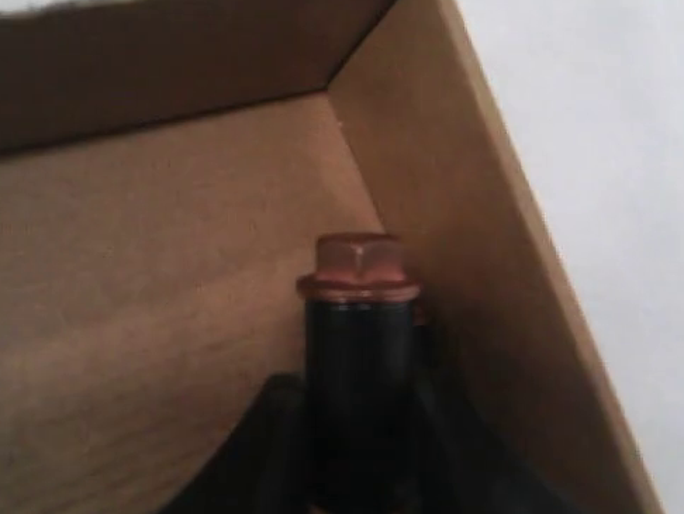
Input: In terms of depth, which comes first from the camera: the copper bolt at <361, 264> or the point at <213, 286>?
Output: the copper bolt at <361, 264>
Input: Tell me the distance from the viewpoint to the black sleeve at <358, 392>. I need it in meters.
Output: about 0.105 m
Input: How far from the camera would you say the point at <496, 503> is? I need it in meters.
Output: about 0.077 m
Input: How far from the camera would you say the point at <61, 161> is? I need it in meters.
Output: about 0.145 m
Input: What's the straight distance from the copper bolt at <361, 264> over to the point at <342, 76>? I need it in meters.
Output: about 0.066 m
